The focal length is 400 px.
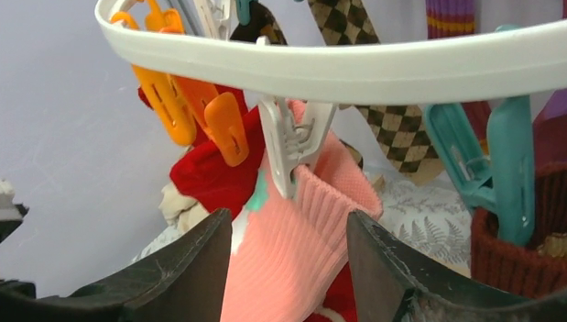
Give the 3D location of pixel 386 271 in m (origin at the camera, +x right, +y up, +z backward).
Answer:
(0.023, -0.025, -0.089)

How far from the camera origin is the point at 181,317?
0.084 meters

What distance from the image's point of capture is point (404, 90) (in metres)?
0.115

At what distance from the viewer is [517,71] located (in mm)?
107

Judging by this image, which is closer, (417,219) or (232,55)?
(232,55)

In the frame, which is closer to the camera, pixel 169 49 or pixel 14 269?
pixel 169 49

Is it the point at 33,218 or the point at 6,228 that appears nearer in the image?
the point at 6,228

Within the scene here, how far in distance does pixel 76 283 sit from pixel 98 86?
0.383m

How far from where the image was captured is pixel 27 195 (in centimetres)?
68.9

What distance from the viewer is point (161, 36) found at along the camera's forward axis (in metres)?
0.159

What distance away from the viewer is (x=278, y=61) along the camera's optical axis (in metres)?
0.128

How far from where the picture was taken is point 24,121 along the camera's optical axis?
667 millimetres

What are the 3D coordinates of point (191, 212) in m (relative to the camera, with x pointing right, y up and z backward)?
(-0.184, -0.104, -0.800)

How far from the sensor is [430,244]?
563mm

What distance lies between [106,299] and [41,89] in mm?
735

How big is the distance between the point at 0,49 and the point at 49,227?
31.2 cm

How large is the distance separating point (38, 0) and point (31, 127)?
0.682 ft
